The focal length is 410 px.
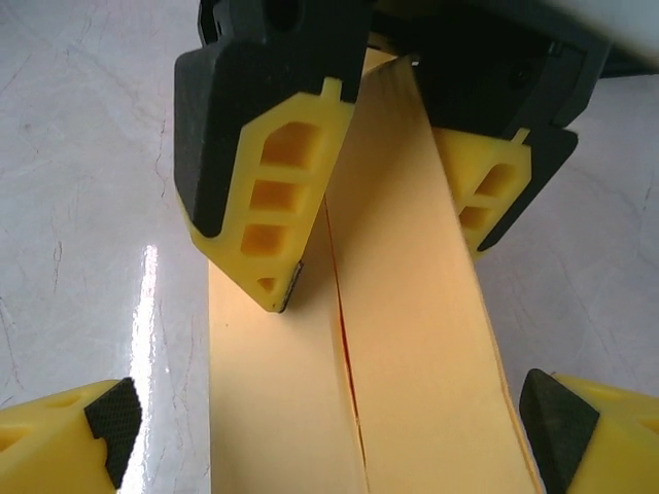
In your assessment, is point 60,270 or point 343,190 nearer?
point 343,190

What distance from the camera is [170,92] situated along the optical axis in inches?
11.36

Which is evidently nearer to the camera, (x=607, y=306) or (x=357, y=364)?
(x=357, y=364)

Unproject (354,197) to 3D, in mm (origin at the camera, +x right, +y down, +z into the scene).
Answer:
(8, -14, 110)

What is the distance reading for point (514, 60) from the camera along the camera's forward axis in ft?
0.28

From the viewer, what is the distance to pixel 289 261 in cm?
9.7

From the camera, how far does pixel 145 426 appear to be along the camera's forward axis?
199mm

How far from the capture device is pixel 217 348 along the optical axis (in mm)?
114

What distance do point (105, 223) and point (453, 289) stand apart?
22.9 centimetres

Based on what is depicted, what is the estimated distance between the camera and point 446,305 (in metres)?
0.09

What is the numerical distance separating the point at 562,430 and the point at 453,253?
0.04 metres

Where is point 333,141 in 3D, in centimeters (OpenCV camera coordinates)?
(0.2, -2.0, 7.7)

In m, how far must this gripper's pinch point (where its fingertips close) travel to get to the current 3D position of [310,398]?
0.01

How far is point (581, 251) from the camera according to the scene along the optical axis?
227mm

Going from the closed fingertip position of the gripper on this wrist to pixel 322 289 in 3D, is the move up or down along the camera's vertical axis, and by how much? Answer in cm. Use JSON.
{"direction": "up", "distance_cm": 2.4}

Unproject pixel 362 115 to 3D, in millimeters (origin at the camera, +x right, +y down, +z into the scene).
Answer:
(11, -37, 114)

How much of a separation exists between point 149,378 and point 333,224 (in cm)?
15.2

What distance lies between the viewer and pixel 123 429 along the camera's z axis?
0.285 feet

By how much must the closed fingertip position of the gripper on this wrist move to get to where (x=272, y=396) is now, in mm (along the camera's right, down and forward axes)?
(-15, 4, 13)

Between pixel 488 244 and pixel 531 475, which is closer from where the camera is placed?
pixel 531 475

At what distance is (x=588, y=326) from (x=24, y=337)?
0.30 meters

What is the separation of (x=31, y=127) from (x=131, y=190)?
0.10 m

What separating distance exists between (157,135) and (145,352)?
146 mm

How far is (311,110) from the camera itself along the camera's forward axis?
0.232 ft

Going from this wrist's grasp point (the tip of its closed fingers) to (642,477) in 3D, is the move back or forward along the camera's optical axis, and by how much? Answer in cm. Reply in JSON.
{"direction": "back", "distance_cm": 3.2}

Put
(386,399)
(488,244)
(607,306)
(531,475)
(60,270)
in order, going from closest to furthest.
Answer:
(531,475), (386,399), (488,244), (607,306), (60,270)

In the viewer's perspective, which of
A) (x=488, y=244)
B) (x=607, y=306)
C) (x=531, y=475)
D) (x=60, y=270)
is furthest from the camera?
(x=60, y=270)
